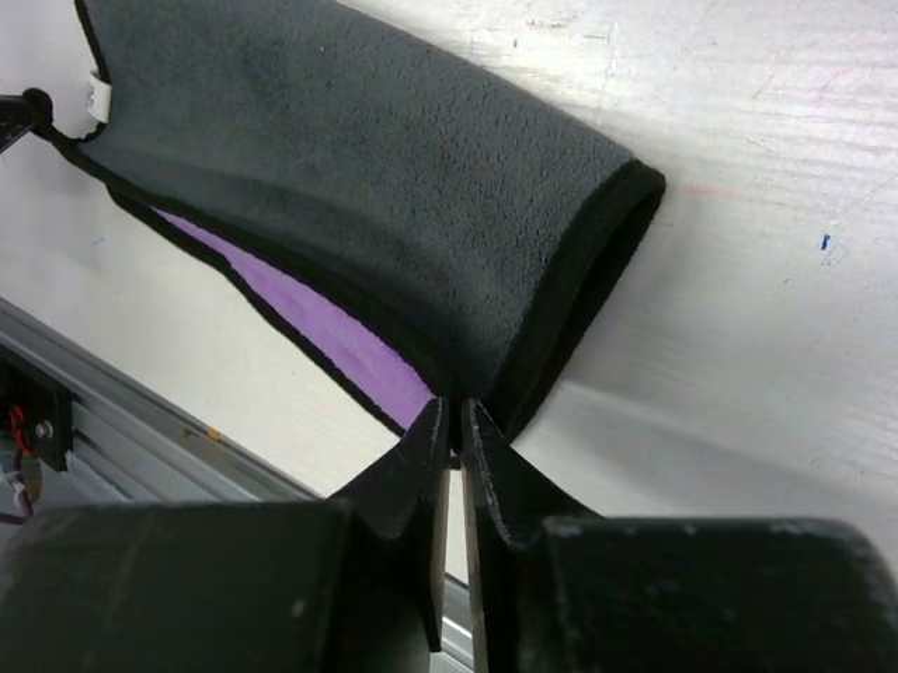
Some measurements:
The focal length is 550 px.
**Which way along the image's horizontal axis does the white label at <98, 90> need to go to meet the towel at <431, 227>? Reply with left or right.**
Right.

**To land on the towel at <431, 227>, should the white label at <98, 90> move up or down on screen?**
Down.

